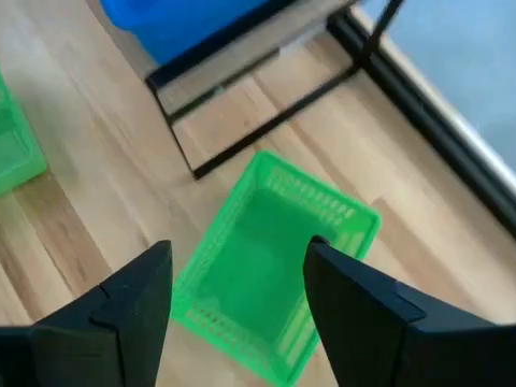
1. To back the gripper away from the blue basket located at (171, 25) along the image's horizontal axis, should it move left or right?
right
2. Will moving the gripper forward by 6 cm undershoot the blue basket located at (171, 25) at the fingertips?
yes
